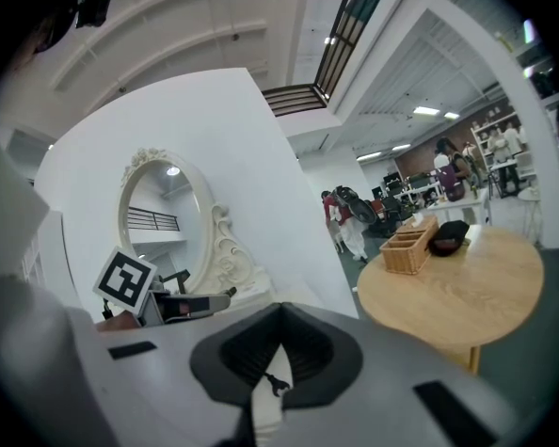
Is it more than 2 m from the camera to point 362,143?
yes
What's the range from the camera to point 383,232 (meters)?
2.79
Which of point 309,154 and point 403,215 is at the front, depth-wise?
point 403,215
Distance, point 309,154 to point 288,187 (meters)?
3.24
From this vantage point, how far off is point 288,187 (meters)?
0.59
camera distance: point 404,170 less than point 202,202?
no
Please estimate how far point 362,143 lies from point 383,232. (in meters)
2.61
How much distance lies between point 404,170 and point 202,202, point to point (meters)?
5.97
